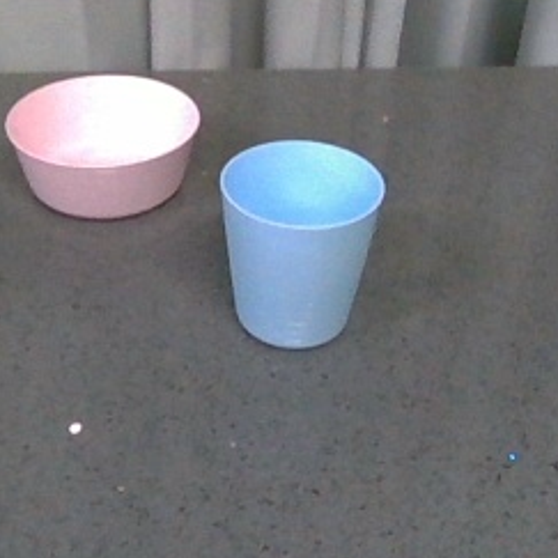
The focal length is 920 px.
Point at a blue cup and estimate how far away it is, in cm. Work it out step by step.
Location: (299, 200)
Endpoints: (303, 141), (303, 347)
Span in the image = 347 - 141 = 206 px
Physical span ≈ 10.4 cm
Distance from the camera = focal length × physical span / span in the image = 920 × 10.4 / 206 = 46.4 cm
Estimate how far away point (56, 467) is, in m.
0.39
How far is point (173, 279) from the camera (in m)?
0.51
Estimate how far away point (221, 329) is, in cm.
47.1
